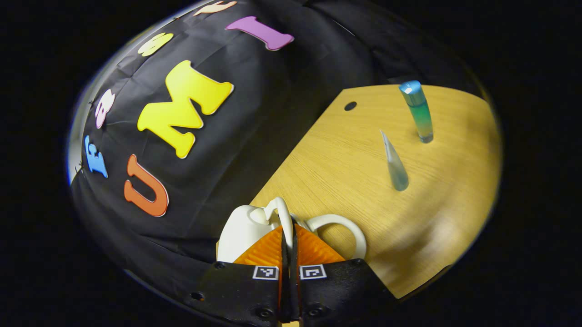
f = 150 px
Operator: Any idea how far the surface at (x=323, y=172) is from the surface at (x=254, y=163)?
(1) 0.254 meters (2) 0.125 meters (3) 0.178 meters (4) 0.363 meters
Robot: (1) 0.254 meters
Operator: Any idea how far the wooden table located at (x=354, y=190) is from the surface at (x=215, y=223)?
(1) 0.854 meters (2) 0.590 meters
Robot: (2) 0.590 meters
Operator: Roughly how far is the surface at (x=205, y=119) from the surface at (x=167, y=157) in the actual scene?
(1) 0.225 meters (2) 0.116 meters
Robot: (1) 0.225 meters
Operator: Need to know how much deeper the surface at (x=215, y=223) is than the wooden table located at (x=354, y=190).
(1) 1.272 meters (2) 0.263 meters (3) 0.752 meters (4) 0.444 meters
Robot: (2) 0.263 meters
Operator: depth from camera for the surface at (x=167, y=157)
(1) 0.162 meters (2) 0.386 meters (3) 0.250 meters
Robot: (2) 0.386 meters
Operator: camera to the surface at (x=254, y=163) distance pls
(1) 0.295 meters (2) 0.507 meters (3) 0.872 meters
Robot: (2) 0.507 meters
